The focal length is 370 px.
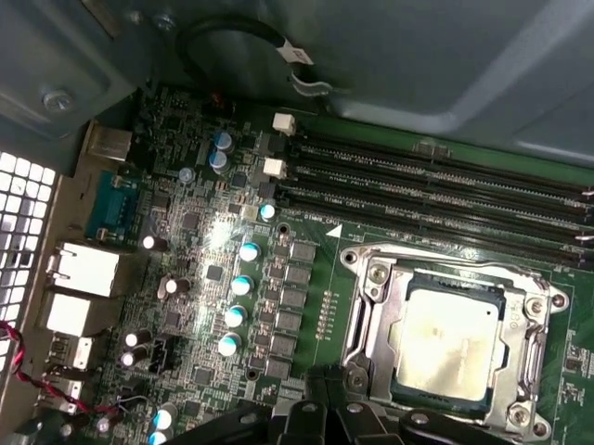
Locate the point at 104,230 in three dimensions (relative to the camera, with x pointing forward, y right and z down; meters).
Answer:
(0.165, -0.086, 0.001)

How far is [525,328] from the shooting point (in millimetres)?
155

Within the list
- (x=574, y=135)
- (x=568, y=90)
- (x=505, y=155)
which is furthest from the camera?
(x=505, y=155)

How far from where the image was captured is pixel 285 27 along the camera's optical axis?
12.2cm

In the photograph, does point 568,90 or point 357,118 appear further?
point 357,118

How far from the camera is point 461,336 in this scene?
0.154 m

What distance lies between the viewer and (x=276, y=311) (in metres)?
0.164

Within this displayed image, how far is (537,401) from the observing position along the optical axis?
0.520 feet

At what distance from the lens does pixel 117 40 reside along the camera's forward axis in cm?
11.0

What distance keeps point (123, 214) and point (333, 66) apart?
4.38 inches

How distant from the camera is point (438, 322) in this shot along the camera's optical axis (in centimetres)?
15.5

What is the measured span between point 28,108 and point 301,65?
0.091 m

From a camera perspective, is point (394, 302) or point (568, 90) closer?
point (568, 90)

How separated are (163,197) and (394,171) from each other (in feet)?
0.350

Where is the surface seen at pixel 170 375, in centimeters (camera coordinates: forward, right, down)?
(16.4, -5.6, 6.6)

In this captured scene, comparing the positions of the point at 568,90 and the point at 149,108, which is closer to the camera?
the point at 568,90

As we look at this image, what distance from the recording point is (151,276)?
168mm

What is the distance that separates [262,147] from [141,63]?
0.063 metres

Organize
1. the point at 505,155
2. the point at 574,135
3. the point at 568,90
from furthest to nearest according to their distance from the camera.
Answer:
the point at 505,155 → the point at 574,135 → the point at 568,90

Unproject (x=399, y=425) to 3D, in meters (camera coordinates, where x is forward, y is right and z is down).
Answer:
(0.104, 0.030, 0.057)

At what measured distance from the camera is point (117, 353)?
16.5 cm

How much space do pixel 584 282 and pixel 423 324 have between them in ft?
0.253

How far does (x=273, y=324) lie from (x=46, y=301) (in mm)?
90
